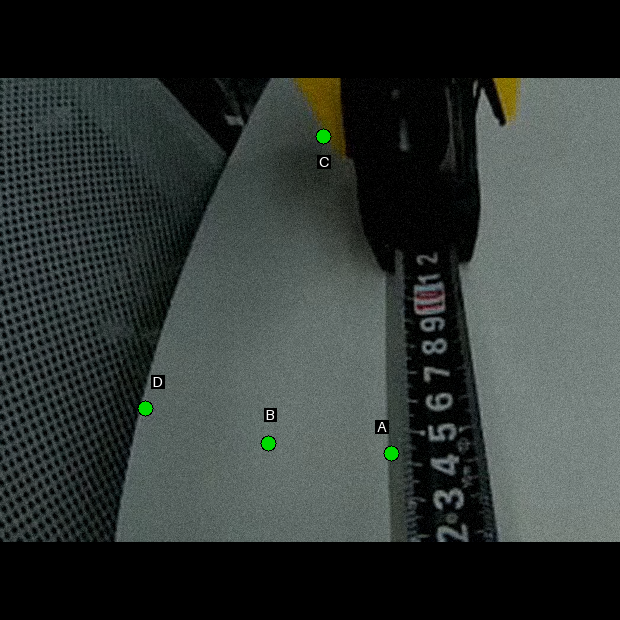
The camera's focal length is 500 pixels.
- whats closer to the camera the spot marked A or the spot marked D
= spot marked A
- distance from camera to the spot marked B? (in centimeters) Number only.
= 16.3
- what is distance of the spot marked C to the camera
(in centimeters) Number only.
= 27.2
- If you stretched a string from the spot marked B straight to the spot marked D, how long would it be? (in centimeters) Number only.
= 5.7
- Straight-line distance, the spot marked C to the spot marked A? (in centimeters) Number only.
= 18.9
